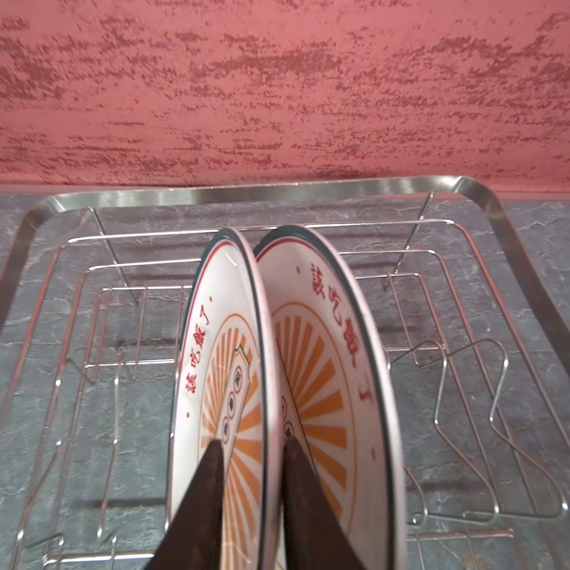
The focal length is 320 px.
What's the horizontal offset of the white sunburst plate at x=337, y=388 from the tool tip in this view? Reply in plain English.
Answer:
Estimate: 3.3 cm right.
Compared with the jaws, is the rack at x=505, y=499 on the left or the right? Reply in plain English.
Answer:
The answer is right.
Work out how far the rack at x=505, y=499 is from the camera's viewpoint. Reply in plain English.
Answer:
The depth is 22.1 cm.
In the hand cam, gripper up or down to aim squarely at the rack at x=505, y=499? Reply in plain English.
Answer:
I'd say down.
